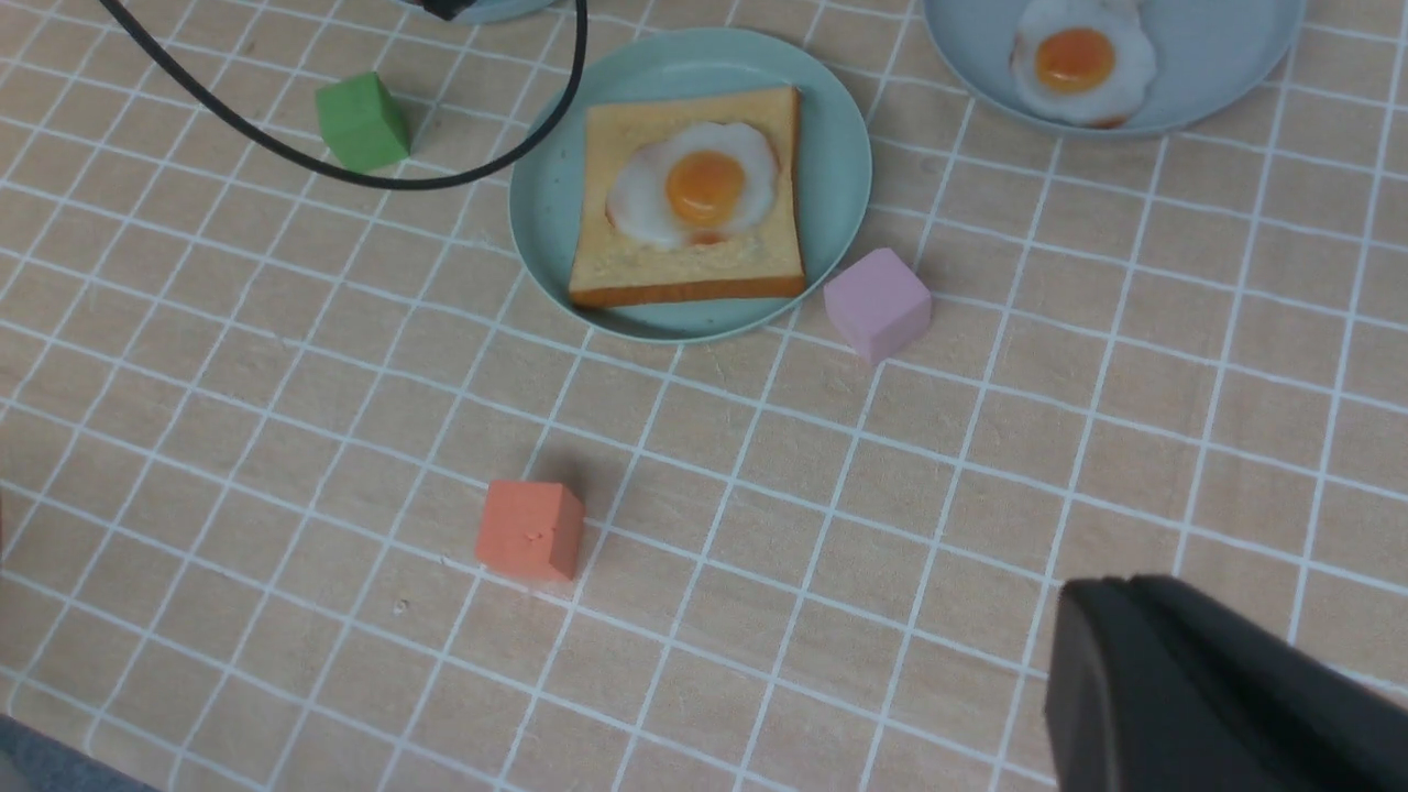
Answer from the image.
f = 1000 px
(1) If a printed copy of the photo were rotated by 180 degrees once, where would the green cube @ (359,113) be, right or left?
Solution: right
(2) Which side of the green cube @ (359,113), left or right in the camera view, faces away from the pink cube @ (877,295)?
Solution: left
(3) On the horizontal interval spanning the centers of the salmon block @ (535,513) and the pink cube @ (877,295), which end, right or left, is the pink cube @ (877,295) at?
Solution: right
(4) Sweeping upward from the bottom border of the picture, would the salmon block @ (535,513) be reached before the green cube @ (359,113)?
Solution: yes
